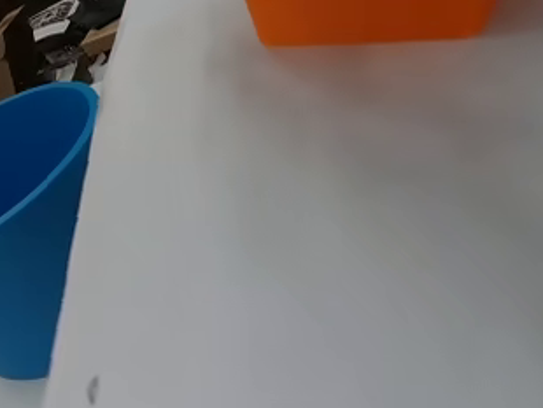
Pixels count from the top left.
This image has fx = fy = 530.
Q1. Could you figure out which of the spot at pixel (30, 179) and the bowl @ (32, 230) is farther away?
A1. The spot at pixel (30, 179)

